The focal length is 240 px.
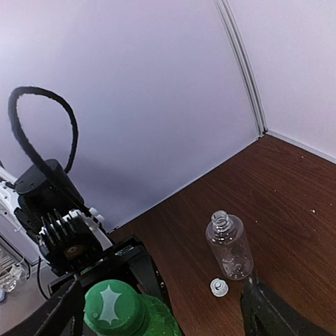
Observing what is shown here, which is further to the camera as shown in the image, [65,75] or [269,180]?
[269,180]

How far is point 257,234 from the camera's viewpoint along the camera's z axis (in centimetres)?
50.6

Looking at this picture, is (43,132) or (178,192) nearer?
(43,132)

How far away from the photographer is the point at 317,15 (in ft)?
1.266

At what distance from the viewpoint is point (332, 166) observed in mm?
548

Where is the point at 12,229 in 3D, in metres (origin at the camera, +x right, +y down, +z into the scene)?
(-0.510, 0.205, 0.647)

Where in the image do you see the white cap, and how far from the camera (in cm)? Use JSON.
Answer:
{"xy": [217, 287], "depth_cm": 41.7}

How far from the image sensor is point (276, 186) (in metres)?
0.594

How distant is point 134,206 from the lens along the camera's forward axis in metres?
0.763

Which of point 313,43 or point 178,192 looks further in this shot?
point 178,192

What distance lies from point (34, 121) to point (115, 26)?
335mm

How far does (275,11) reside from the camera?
1.596 feet

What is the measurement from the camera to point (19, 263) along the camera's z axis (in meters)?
0.683

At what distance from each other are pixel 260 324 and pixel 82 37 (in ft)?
2.171

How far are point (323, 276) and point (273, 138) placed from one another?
20.41 inches

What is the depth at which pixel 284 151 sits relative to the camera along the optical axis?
690mm

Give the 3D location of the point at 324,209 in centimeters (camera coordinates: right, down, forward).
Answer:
(36.6, 9.7, 46.5)

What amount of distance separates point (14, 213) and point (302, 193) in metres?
0.612

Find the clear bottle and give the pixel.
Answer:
(229,245)
